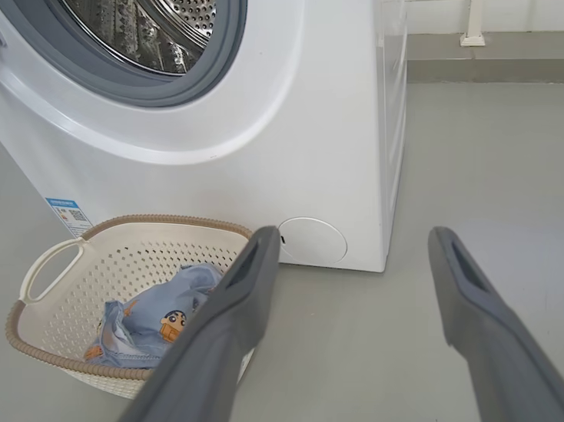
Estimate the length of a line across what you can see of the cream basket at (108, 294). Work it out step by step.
Physical size ~ 22.4 cm
Edge pixels: (56, 366), (167, 215)
Size in the image = sqrt((167 - 56)**2 + (366 - 215)**2) = 187 px
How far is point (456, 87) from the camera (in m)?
1.092
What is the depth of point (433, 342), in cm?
49.0
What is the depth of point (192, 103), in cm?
46.4
